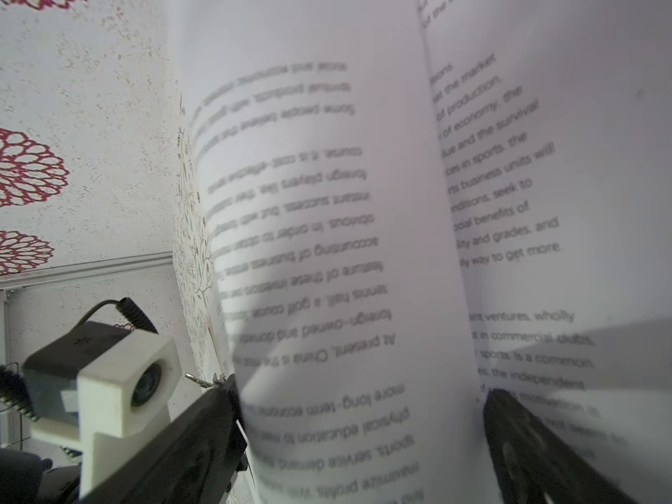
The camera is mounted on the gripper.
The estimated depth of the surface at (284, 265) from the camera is eighty-two millimetres.
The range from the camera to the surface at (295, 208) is eighty-two millimetres.
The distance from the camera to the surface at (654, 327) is sixty-three millimetres.
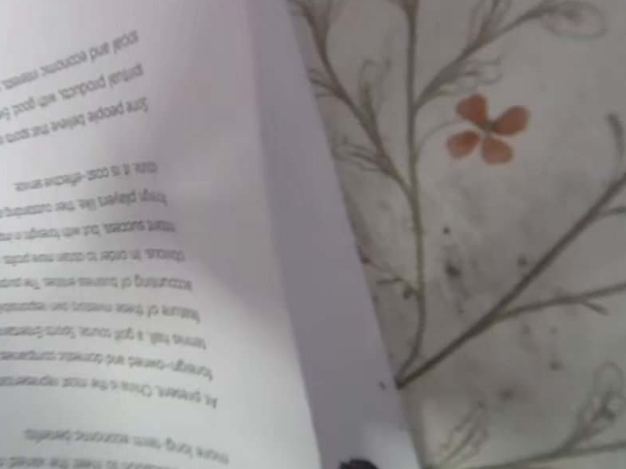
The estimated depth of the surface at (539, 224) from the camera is one hundred nine millimetres.
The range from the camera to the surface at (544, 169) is one hundred seven millimetres.
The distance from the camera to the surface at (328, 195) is one hundred sixteen millimetres.
